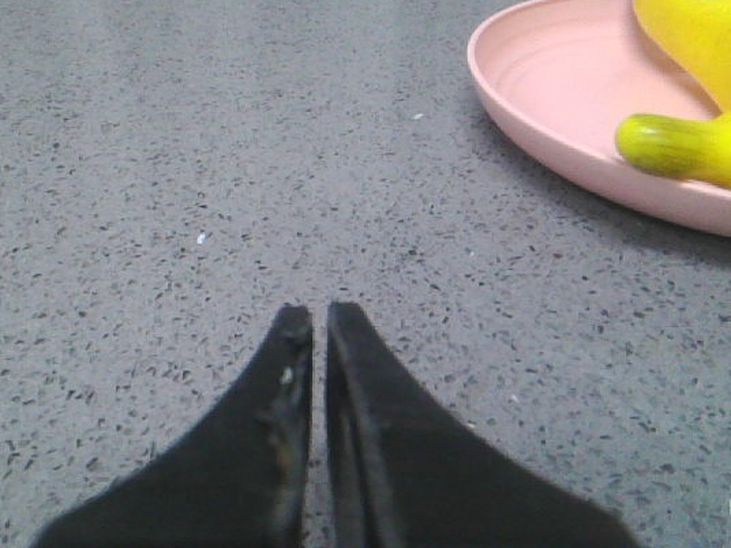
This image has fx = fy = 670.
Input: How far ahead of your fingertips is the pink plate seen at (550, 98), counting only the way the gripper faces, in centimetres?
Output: 19.2
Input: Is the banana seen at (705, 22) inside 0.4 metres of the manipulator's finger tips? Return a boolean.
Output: true
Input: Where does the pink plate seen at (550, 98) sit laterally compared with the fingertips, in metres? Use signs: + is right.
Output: 0.105
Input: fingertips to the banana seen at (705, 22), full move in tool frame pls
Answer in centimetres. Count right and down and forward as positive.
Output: 16.0, -4.0, 18.2
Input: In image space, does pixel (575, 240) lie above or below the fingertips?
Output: above
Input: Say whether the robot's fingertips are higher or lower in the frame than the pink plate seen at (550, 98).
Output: lower
